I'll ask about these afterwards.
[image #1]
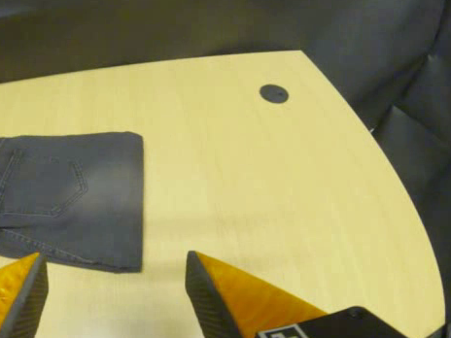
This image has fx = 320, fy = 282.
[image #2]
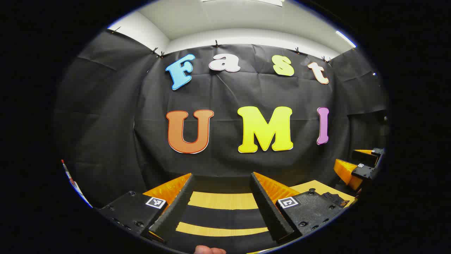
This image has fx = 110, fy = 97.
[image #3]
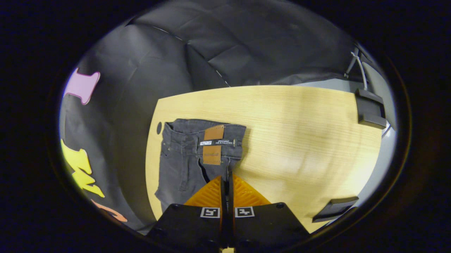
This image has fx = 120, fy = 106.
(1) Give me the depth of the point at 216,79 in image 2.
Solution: roughly 27.0 inches
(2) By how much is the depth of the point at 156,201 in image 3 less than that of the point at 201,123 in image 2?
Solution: 11.5 inches
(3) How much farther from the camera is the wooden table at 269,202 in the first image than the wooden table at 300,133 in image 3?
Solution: 12.1 inches
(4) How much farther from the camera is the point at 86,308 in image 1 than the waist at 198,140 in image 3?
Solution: 3.5 inches
